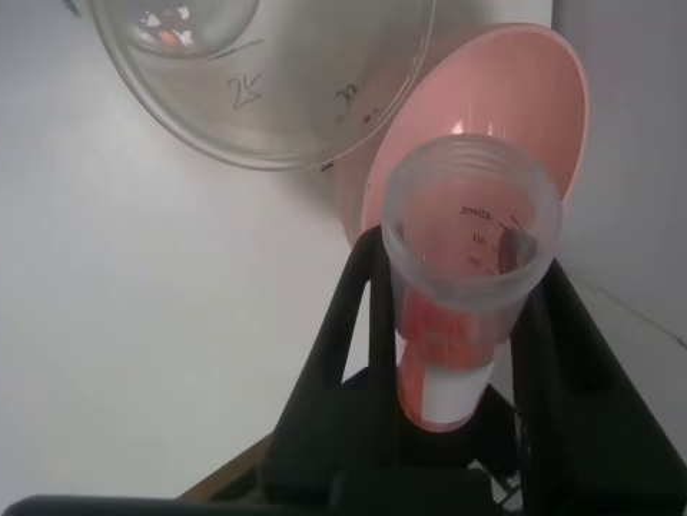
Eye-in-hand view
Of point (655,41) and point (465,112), point (655,41) is higher.
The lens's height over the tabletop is 8.4 in.
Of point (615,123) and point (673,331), point (615,123) is lower.
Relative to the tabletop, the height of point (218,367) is 0.0 in.
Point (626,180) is 2.9 in above the tabletop.
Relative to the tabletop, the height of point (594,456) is 7.9 in.
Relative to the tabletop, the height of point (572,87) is 2.7 in.
